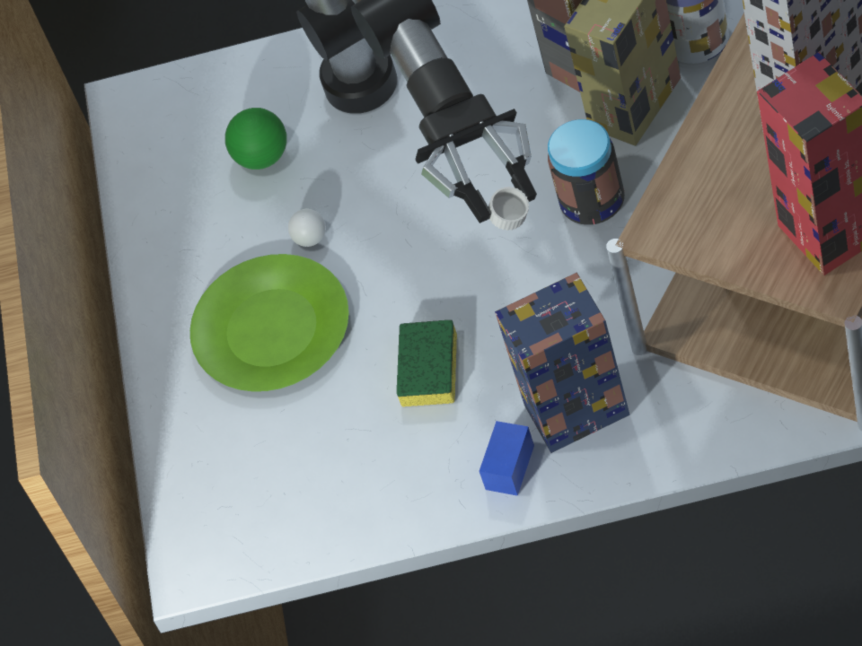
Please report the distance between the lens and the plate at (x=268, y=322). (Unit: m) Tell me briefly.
About 3.01 m.
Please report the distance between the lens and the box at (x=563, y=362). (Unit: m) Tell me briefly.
About 2.75 m.
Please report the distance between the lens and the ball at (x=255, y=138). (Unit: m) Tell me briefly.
About 3.07 m.
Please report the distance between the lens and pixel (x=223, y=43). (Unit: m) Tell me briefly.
About 4.46 m.
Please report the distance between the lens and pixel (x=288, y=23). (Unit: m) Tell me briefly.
About 4.46 m.
